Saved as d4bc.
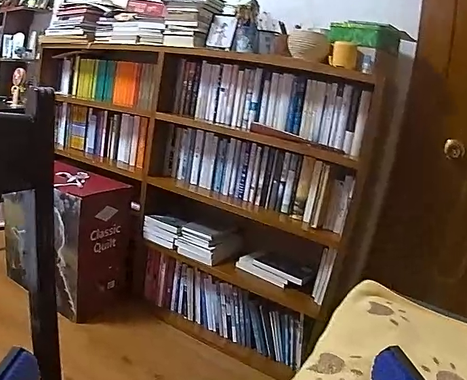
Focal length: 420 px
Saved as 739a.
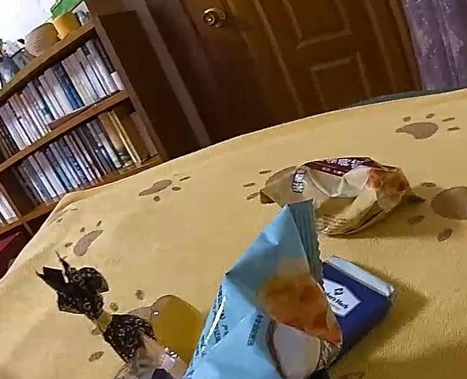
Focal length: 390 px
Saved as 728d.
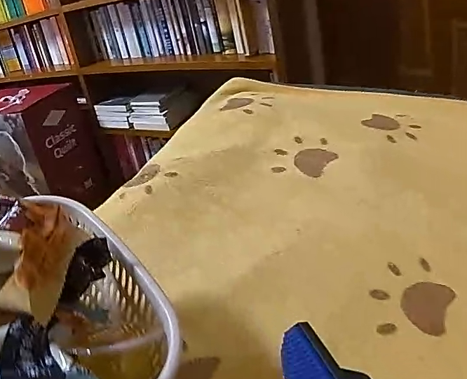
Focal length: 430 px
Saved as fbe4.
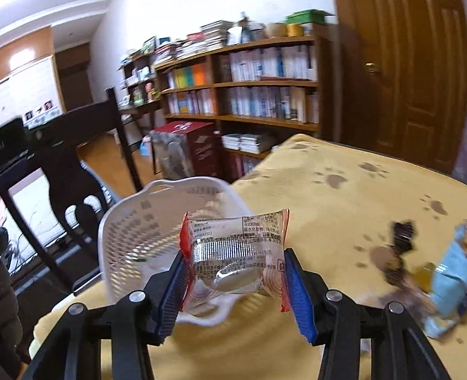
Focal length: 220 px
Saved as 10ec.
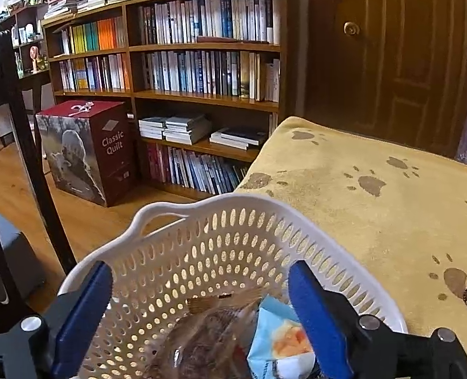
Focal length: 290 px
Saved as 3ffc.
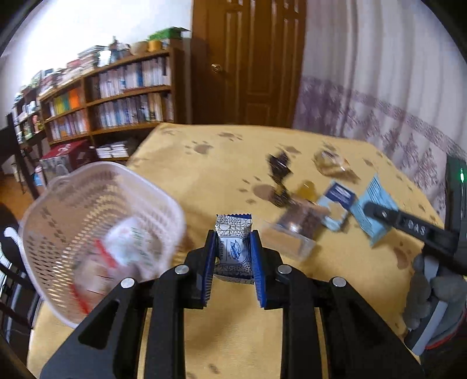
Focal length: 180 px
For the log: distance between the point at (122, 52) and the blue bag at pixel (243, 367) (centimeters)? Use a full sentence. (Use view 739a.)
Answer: Going straight from the point at (122, 52) to the blue bag at pixel (243, 367) covers 124 centimetres.
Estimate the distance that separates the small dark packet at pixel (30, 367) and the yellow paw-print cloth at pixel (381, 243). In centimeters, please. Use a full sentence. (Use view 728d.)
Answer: From the small dark packet at pixel (30, 367) to the yellow paw-print cloth at pixel (381, 243) it is 25 centimetres.
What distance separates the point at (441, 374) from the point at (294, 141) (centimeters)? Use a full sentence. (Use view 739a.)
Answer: The direct distance between the point at (441, 374) and the point at (294, 141) works out to 33 centimetres.
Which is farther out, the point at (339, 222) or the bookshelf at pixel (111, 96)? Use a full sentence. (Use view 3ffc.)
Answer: Of the point at (339, 222) and the bookshelf at pixel (111, 96), the one sitting further away is the bookshelf at pixel (111, 96).
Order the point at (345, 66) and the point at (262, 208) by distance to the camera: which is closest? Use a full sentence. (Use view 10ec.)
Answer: Looking at the point at (345, 66) and the point at (262, 208), the camera sits closer to the point at (262, 208).
